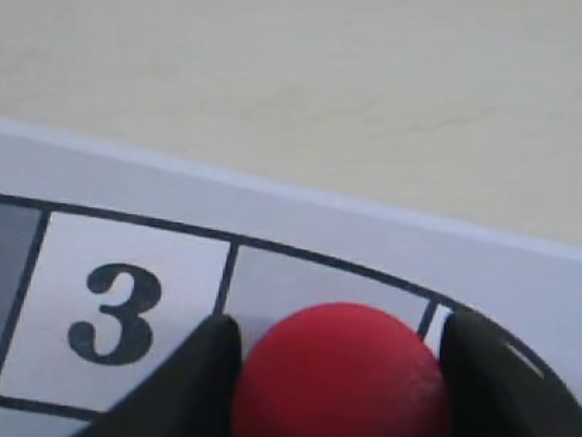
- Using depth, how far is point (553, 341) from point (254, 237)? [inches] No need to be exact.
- 3 inches
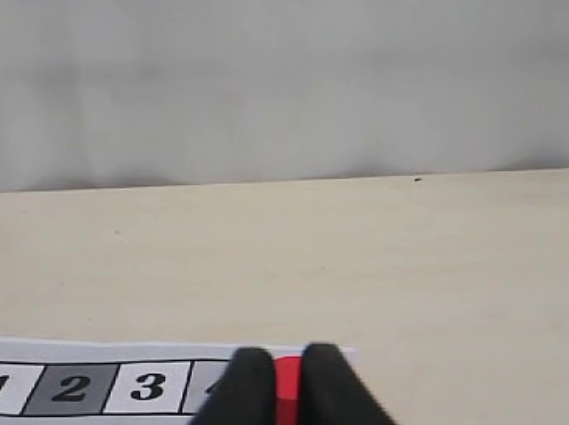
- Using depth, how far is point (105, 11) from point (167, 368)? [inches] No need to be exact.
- 13 inches
